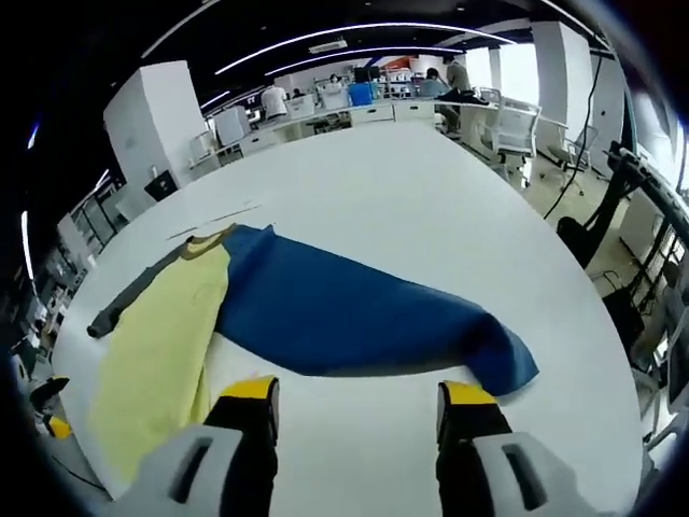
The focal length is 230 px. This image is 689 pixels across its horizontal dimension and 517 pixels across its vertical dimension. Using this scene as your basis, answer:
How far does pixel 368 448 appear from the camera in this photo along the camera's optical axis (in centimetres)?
11.5

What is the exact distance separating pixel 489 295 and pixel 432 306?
0.202 ft

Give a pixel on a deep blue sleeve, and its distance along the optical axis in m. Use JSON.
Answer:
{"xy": [355, 312], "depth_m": 0.186}

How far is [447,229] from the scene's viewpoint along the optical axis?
244 millimetres

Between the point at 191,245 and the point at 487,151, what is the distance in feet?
9.749

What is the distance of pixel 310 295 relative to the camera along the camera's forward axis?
0.210m

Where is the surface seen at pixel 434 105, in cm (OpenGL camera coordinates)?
(76.2, 164.6, -161.0)

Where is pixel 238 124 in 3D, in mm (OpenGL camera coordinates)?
(-1175, 1546, -1688)

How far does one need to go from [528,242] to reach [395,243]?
0.529 feet

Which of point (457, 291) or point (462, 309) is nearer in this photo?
point (462, 309)

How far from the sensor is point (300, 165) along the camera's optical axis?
524 millimetres

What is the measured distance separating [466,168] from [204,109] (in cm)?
644.8

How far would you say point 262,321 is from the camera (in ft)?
0.644

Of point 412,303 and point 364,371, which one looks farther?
point 412,303

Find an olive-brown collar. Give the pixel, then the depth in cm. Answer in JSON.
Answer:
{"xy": [201, 246], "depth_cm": 33.4}

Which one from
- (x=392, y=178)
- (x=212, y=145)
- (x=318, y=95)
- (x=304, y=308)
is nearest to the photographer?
(x=304, y=308)

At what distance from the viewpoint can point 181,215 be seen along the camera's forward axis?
0.528 meters

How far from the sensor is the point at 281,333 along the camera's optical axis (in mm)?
185

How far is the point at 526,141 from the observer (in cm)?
136.1
